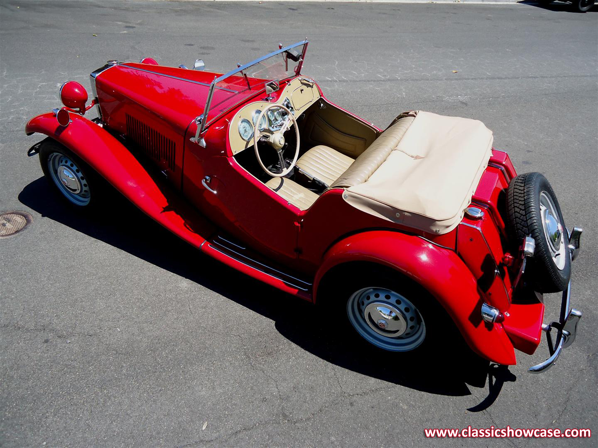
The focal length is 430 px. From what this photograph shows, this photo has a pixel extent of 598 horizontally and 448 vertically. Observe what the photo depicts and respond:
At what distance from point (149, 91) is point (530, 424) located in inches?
159

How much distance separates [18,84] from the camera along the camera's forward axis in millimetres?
6531

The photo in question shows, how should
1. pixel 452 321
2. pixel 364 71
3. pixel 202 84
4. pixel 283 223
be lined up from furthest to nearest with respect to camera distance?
pixel 364 71
pixel 202 84
pixel 283 223
pixel 452 321

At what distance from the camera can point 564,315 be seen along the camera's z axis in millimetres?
3074

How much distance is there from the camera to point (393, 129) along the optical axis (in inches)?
150

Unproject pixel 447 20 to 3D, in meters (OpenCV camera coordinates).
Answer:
(4.29, -5.87, 12.52)

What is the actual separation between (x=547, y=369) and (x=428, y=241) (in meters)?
1.07

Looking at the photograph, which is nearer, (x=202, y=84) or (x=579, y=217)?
(x=202, y=84)

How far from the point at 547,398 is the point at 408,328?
109 centimetres

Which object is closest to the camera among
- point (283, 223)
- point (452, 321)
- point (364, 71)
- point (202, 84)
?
point (452, 321)

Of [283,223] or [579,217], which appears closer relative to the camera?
[283,223]

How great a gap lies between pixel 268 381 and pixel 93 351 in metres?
1.30

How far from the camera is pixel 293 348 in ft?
11.0

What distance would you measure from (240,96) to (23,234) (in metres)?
2.43

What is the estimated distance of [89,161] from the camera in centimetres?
383

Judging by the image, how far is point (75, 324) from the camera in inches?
131

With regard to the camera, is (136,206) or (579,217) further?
(579,217)

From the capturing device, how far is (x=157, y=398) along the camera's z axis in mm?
2918

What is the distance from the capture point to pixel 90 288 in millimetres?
3645

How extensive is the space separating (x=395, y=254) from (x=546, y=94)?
6.95m

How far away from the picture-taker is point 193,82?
4086mm

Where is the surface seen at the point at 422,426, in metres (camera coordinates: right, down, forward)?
(0.83, 1.36, 2.89)

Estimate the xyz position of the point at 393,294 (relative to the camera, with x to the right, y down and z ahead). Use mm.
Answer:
(652, 486, 2990)
